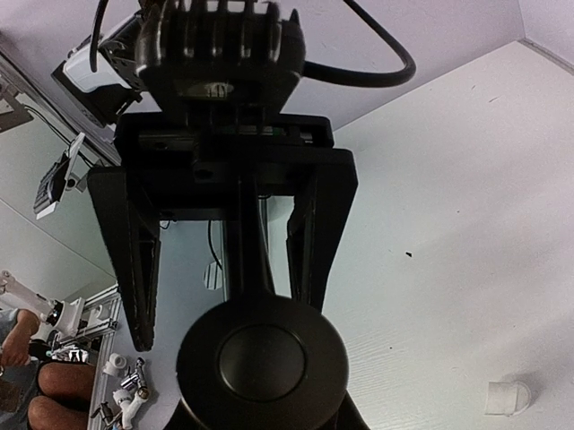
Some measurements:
Q: Could you estimate how far pixel x=383, y=227 is from the camera?
A: 463 mm
Q: what is distance of pixel x=486, y=140 to the camera
A: 426 mm
Q: Am I right that pixel x=357, y=356 is closer to the camera than pixel x=394, y=240, or not? Answer yes or no.
A: yes
Q: Judging by depth only, is pixel x=369, y=192 nearer to the viewer than pixel x=91, y=77? Answer yes or no.
A: no
Q: Kindly provide the distance between pixel x=91, y=77 and pixel x=343, y=137.
A: 508 mm
